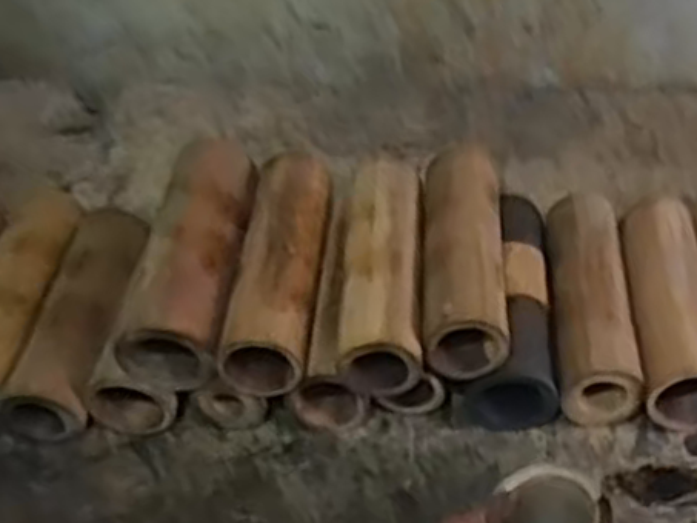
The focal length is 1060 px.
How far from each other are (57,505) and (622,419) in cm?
36.0

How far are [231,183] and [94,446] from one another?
19.5 cm

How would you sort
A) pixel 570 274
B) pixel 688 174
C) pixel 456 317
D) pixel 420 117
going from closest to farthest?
pixel 456 317
pixel 570 274
pixel 688 174
pixel 420 117

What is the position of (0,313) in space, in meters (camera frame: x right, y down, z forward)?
(-0.226, 0.035, 0.731)

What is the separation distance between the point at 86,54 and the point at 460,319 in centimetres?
53.7

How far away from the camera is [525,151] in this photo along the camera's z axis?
92.3cm

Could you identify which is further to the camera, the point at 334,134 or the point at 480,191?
the point at 334,134

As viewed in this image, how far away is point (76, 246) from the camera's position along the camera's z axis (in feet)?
2.555

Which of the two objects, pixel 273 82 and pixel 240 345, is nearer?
pixel 240 345

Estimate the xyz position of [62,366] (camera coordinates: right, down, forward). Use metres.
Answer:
(-0.180, 0.068, 0.699)

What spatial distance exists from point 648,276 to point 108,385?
1.193ft

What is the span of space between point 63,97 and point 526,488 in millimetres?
696

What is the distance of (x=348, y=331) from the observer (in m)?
0.640

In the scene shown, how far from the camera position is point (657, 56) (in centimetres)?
97.3

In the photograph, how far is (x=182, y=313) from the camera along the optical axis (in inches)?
25.55

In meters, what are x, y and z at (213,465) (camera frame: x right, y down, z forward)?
(-0.086, 0.130, 0.686)

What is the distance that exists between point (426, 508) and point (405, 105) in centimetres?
43.9

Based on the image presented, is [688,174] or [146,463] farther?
[688,174]

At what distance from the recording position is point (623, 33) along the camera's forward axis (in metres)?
0.961

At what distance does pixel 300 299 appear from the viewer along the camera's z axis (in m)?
0.666

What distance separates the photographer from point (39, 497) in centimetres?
67.9

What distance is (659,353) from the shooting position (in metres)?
0.658

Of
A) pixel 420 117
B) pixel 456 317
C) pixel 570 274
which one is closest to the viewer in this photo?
pixel 456 317
